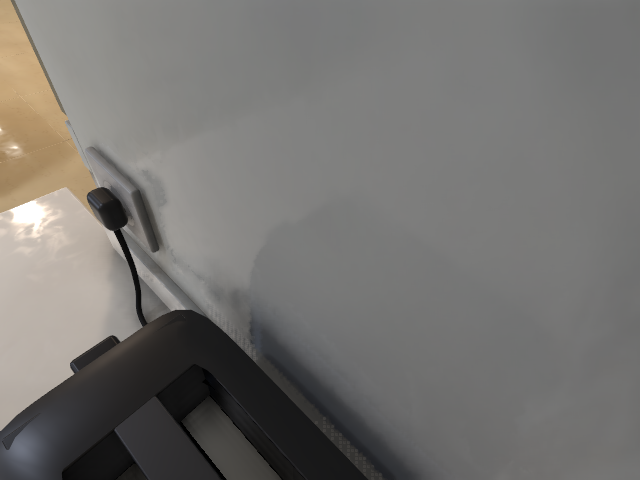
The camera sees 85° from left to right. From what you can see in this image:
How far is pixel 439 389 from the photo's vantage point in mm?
158

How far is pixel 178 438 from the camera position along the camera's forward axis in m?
0.211

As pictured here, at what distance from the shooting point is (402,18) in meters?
0.086

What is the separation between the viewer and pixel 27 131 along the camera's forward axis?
1.978 meters

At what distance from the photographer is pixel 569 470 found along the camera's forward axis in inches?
5.05

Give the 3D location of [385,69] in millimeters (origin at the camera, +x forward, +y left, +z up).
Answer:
(96, -18, 46)

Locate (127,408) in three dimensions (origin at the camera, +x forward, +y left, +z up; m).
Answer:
(0.217, 0.119, -0.104)

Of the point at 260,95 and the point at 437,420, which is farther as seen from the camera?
the point at 437,420

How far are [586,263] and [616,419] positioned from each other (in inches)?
2.16

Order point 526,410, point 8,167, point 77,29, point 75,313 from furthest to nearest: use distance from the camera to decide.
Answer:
1. point 8,167
2. point 75,313
3. point 77,29
4. point 526,410

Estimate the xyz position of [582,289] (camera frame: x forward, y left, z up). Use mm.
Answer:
(91, -68, -13)

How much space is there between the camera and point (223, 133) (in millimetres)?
169

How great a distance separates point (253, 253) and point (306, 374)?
0.110 meters

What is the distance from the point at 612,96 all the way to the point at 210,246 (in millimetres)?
241

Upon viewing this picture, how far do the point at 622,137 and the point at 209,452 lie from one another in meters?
0.291

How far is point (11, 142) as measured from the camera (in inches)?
74.88

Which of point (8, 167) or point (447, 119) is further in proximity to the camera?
point (8, 167)

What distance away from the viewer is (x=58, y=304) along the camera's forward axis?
44.0cm

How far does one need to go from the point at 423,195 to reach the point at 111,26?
193 millimetres

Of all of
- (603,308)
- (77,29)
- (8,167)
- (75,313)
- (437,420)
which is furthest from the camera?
(8,167)

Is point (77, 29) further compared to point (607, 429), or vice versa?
point (77, 29)

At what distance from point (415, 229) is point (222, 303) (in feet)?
0.797

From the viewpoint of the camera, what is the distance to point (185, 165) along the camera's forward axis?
0.218m
